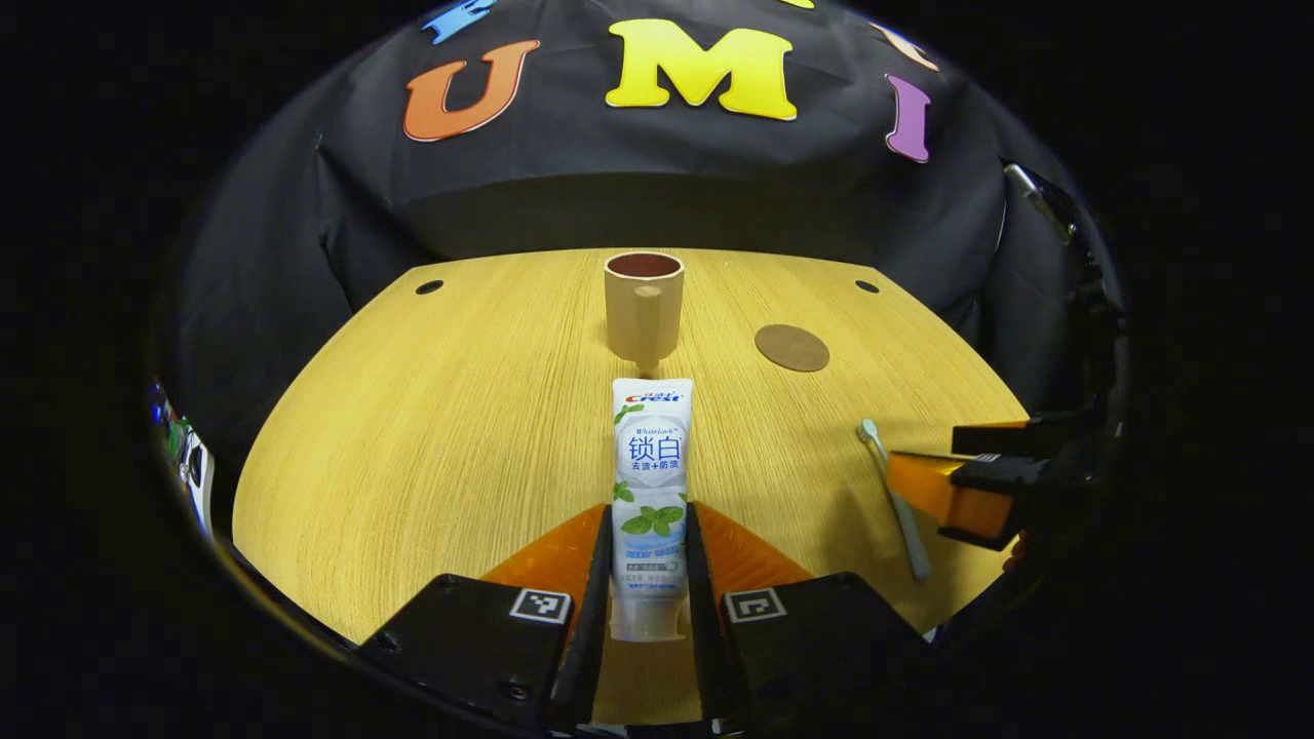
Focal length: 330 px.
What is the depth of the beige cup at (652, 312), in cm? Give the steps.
Actual size ≈ 6.5 cm
Opposite edges: (607, 312), (679, 312)
Apparent size = 679 − 607 = 72 px
Distance from the camera = focal length × actual size ÷ apparent size = 330 × 6.5 ÷ 72 = 29.8 cm
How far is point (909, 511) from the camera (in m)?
0.182
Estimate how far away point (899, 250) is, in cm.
56.9
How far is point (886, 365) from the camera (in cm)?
33.2
